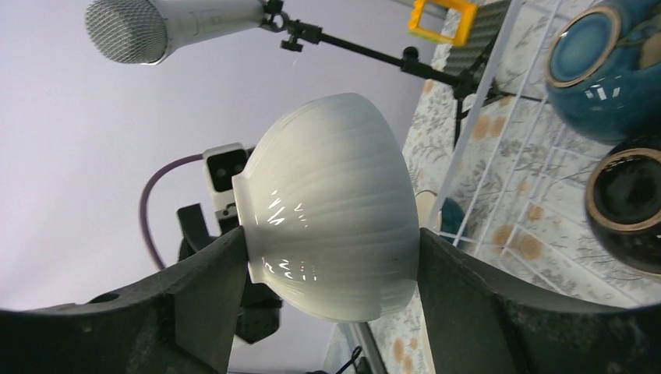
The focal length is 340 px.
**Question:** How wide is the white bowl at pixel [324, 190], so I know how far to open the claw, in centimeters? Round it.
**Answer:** 7

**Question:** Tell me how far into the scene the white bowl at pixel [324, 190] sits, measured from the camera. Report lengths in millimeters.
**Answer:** 127

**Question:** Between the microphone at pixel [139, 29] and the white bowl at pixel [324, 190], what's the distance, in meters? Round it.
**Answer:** 0.19

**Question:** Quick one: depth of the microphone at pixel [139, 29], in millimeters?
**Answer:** 220

